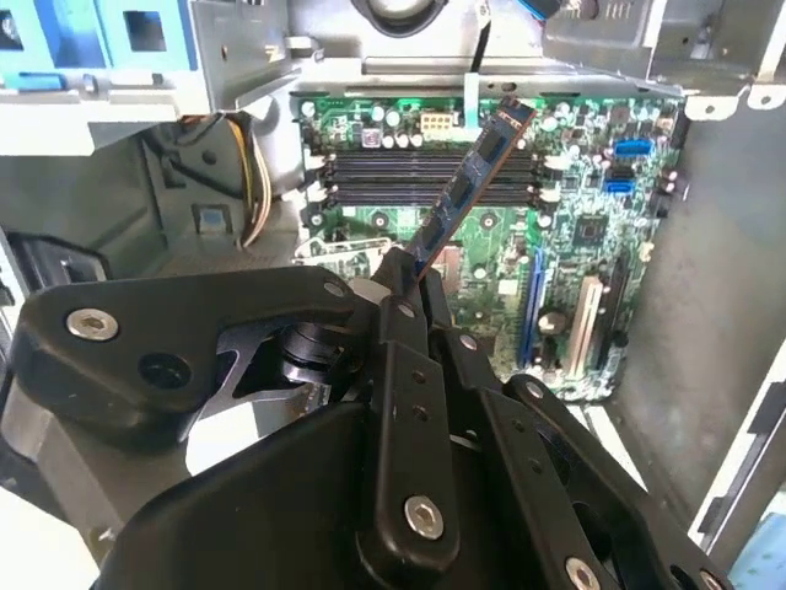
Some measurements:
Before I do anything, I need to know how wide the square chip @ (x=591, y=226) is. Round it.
Roughly 2 cm.

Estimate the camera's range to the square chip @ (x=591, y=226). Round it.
Roughly 34 cm.

